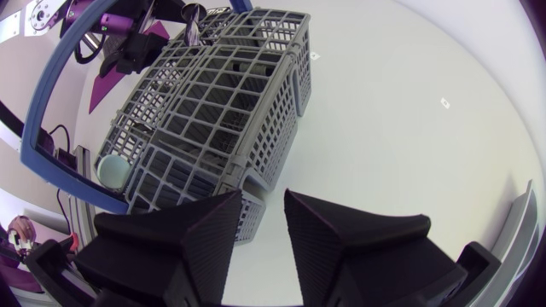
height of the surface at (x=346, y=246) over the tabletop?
Its height is 16.3 centimeters.
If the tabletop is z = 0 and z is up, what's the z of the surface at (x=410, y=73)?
Its height is 0.0 centimeters.
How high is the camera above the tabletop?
The camera is at 21.2 centimeters.
